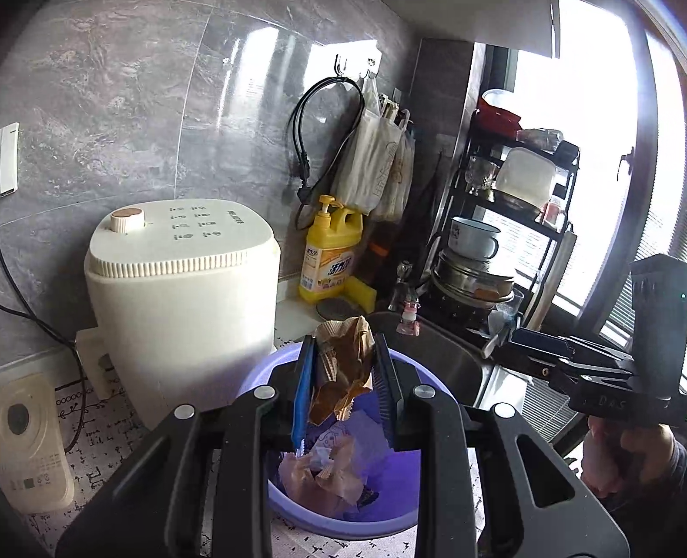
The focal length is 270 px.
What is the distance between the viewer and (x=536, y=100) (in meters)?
0.52

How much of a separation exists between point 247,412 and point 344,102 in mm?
589

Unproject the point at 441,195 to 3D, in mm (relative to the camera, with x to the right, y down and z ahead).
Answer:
(258, -220, 647)

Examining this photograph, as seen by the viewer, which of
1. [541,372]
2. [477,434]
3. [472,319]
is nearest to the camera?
[477,434]

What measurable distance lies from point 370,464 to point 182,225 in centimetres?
31.4

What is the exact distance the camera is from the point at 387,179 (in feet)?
1.90

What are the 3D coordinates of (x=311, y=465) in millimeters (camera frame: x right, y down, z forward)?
(-31, 184, 216)

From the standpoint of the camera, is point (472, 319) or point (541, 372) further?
point (472, 319)

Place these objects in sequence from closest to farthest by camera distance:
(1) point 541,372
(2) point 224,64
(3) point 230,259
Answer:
(1) point 541,372 → (3) point 230,259 → (2) point 224,64

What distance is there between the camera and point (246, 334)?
0.24 metres

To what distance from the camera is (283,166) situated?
45.9 cm

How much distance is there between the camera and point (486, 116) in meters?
0.46

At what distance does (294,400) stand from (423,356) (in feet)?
2.08

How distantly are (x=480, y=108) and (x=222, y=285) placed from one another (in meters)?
0.63

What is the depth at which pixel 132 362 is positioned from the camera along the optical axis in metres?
0.17

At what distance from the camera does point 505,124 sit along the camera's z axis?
1.446ft

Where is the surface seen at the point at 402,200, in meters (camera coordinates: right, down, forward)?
(0.150, -0.198, 0.646)

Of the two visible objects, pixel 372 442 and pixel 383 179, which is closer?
pixel 372 442

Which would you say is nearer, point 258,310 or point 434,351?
point 258,310

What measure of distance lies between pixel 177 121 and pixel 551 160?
0.74 m

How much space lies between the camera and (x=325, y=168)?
21.04 inches

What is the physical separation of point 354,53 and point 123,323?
61.9 centimetres

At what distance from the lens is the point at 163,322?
172 mm
